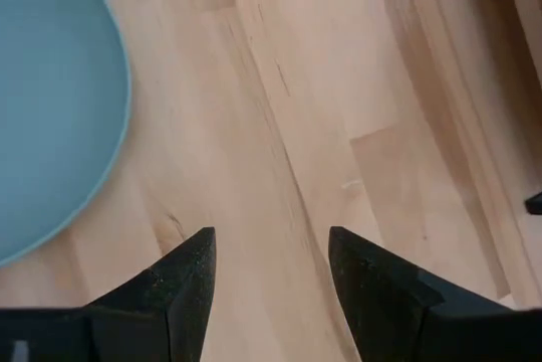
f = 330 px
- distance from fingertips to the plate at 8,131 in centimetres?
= 15.2
